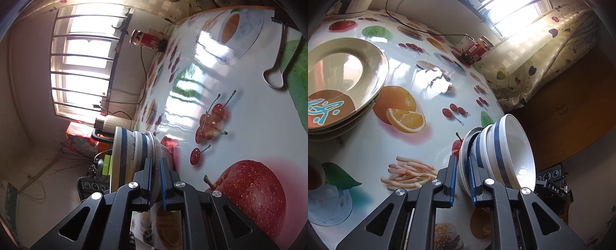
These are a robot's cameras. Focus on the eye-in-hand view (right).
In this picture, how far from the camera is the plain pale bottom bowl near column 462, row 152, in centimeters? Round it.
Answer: 13 cm.
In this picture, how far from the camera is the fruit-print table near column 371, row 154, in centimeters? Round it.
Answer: 9 cm.
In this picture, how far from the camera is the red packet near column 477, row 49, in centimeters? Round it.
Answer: 38 cm.
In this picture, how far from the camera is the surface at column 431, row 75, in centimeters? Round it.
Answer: 22 cm.
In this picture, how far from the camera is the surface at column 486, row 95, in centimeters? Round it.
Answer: 39 cm.
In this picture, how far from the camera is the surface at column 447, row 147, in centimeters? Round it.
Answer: 17 cm.
